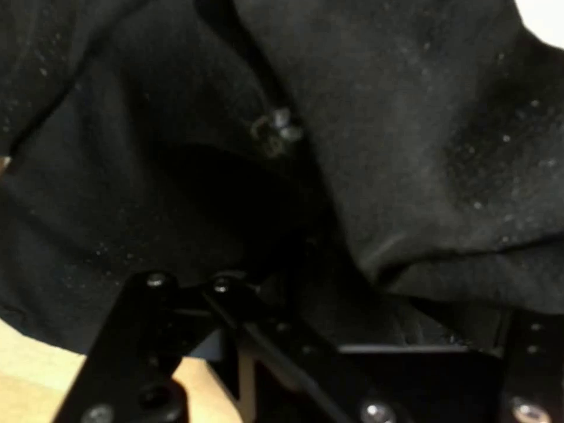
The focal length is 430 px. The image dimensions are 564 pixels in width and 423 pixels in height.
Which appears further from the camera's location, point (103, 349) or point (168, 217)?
point (168, 217)

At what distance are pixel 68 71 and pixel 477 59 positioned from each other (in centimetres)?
12.1

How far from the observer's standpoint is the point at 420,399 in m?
0.08

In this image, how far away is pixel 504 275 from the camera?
11.0cm

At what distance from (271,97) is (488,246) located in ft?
0.24

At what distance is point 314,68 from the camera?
0.12 meters

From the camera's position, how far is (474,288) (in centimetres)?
11.1

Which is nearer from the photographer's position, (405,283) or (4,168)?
(405,283)

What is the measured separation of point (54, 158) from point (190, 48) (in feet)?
0.19

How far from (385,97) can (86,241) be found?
108 millimetres

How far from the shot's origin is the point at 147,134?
137 mm

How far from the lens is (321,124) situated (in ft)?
0.39

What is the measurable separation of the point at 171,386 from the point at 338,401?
0.03 m

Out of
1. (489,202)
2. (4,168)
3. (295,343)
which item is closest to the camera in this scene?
(295,343)

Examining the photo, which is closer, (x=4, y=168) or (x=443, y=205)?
(x=443, y=205)

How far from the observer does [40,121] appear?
0.449 ft

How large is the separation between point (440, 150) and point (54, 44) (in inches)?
4.52

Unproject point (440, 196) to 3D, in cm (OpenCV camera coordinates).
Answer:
(4.2, -0.4, 11.4)

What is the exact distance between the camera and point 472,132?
119 millimetres

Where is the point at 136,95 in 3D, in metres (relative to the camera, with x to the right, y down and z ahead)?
(-0.045, -0.036, 0.133)

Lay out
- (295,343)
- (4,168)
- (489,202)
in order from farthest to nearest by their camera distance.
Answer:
(4,168) → (489,202) → (295,343)

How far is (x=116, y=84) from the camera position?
0.13m

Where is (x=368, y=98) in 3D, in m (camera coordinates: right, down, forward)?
(0.023, -0.031, 0.118)
